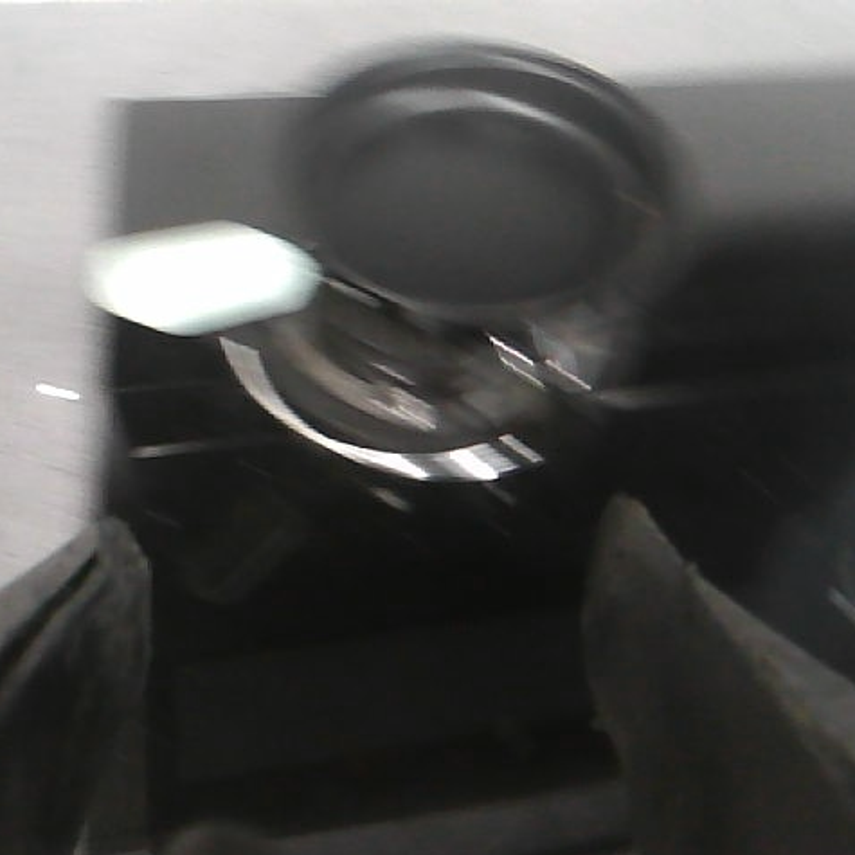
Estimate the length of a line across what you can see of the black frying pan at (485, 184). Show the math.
True size ≈ 14.8 cm
Edges: (297, 184), (677, 184)
Size in the image = 677 − 297 = 380 px
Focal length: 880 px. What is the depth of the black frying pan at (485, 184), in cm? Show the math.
Distance = focal length × true size ÷ size in the image = 880 × 14.8 ÷ 380 = 34.3 cm
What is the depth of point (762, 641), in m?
0.08
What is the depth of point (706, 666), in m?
0.09
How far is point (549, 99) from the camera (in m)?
0.38
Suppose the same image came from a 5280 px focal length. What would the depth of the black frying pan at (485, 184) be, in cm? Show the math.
Distance = focal length × true size ÷ size in the image = 5280 × 14.8 ÷ 380 = 205.6 cm
